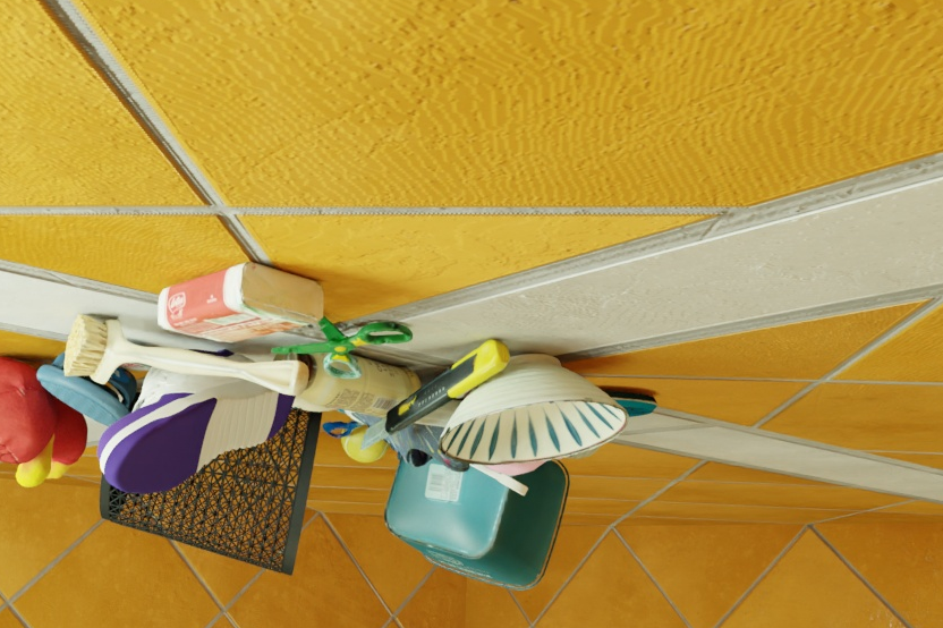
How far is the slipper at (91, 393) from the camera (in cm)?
108.2
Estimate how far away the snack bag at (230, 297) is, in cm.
78.8
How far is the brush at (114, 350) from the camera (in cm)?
86.6
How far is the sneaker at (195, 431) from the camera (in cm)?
95.0
